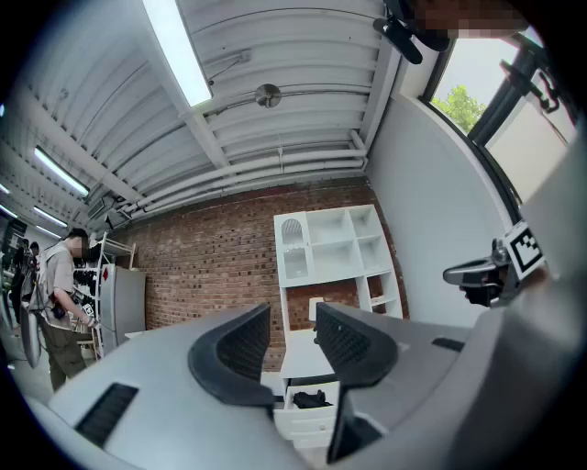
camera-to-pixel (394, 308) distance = 1.00 m
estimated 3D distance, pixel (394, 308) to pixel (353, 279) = 0.49 m
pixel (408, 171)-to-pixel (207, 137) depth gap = 0.17 m
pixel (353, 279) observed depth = 1.35 m
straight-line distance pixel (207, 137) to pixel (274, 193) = 1.07 m
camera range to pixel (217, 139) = 1.42 m
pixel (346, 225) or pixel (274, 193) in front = pixel (346, 225)
